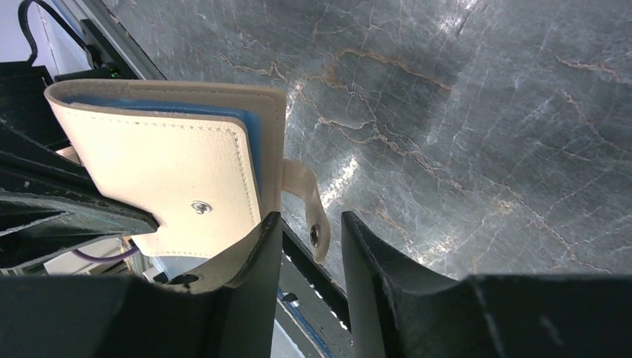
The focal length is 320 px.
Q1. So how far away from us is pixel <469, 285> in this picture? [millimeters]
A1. The camera is 33 mm from pixel <469, 285>.

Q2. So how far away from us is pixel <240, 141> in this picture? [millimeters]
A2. The camera is 111 mm from pixel <240, 141>.

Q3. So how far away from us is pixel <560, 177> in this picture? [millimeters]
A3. The camera is 121 mm from pixel <560, 177>.

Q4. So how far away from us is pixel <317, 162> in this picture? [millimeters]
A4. The camera is 213 mm from pixel <317, 162>.

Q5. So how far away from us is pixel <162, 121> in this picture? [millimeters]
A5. The camera is 108 mm from pixel <162, 121>.

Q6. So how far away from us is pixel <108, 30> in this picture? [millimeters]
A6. The camera is 364 mm from pixel <108, 30>.

